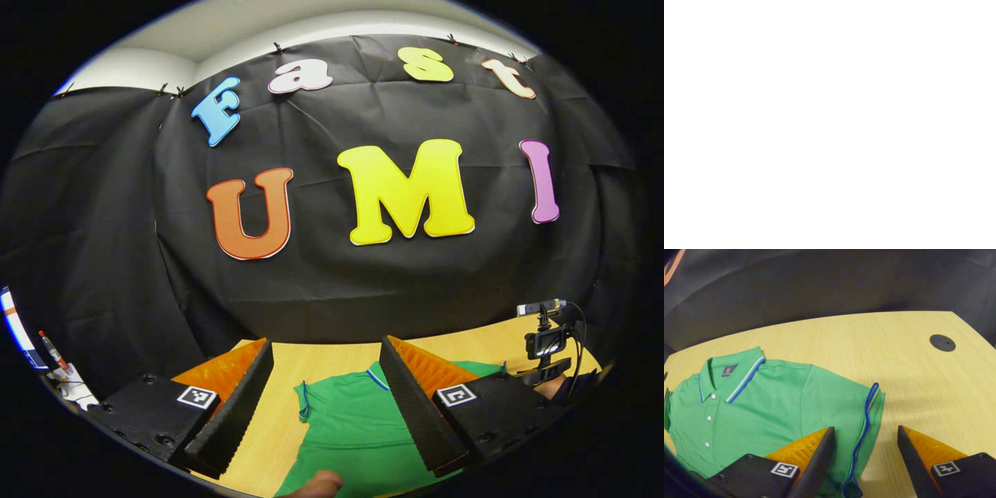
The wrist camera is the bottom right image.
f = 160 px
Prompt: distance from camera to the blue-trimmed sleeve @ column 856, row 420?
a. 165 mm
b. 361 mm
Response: a. 165 mm

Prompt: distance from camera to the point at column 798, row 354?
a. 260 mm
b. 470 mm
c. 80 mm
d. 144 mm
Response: a. 260 mm

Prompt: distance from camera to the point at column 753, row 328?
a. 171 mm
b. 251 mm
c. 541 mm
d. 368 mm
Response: d. 368 mm

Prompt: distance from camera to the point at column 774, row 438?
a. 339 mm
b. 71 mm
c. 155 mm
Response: c. 155 mm

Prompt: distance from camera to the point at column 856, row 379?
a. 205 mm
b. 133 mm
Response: a. 205 mm

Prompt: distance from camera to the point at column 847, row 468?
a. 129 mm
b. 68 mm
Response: a. 129 mm

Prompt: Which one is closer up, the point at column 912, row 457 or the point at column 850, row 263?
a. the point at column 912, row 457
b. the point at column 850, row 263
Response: a. the point at column 912, row 457

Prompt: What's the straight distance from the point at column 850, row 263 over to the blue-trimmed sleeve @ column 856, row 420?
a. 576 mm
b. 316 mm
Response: b. 316 mm

